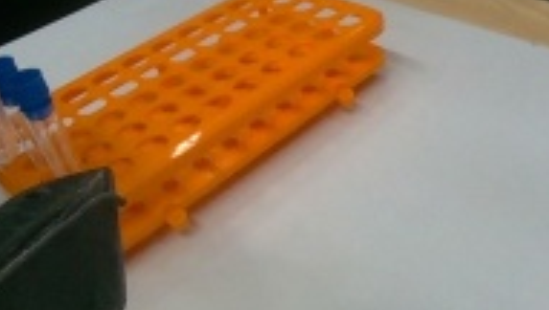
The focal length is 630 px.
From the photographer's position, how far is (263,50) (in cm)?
40.2

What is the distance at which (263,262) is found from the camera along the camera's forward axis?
1.074 ft

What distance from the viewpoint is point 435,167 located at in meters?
0.354

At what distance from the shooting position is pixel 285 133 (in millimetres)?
384

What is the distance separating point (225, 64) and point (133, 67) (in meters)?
0.071

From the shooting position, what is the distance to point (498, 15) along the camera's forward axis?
507 millimetres

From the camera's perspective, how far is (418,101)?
1.332 ft

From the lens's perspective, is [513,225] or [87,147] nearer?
[513,225]

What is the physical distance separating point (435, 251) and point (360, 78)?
14.8 cm

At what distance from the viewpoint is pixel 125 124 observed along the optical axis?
37.1cm

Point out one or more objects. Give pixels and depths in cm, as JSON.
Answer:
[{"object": "orange rack", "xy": [214, 87], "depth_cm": 37.9}]

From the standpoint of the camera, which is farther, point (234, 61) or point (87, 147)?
point (234, 61)

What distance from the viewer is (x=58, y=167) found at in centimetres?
31.7

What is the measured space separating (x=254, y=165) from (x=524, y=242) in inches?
6.67

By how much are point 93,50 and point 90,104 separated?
0.166 m

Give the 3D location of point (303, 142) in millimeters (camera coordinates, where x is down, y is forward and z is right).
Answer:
(-8, 398, 20)

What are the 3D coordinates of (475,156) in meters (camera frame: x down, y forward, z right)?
(0.001, 0.353, 0.118)

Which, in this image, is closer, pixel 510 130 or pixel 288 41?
pixel 510 130
